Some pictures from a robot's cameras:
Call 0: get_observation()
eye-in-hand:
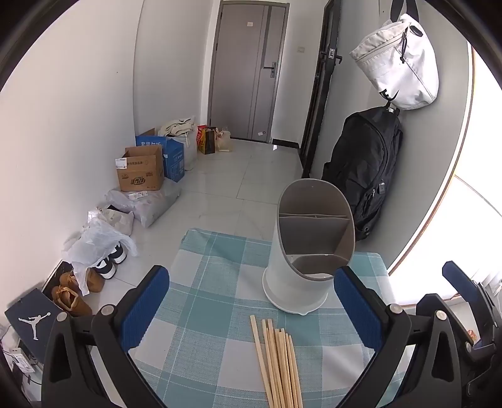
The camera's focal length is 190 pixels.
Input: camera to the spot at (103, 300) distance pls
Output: 22.4 in.
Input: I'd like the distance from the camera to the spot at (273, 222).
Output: 43.9 in.
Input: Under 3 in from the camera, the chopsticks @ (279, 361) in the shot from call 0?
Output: No.
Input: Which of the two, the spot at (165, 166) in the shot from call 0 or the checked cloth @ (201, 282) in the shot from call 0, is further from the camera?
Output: The spot at (165, 166) in the shot from call 0.
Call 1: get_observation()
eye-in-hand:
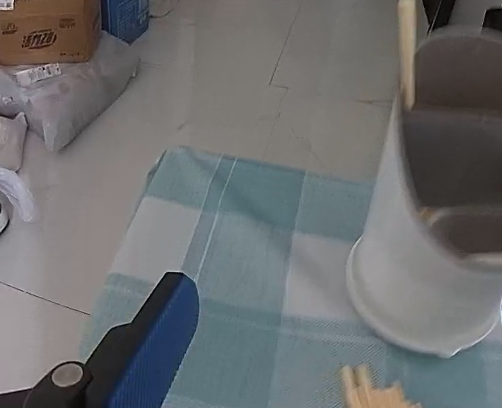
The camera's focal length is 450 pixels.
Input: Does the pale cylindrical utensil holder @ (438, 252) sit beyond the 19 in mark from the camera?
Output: No.
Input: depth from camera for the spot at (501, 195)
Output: 9.8 in.
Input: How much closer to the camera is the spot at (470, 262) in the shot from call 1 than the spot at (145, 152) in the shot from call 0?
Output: 31.1 in.
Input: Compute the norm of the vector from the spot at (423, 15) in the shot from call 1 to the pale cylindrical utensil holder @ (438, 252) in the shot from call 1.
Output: 74.4 in.
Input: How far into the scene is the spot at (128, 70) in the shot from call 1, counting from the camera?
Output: 45.0 in.
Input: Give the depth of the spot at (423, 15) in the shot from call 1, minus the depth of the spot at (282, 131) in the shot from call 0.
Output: -22.2 in.
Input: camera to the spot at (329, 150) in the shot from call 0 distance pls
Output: 43.5 in.
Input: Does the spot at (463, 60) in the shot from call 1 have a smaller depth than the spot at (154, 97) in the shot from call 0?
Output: Yes.
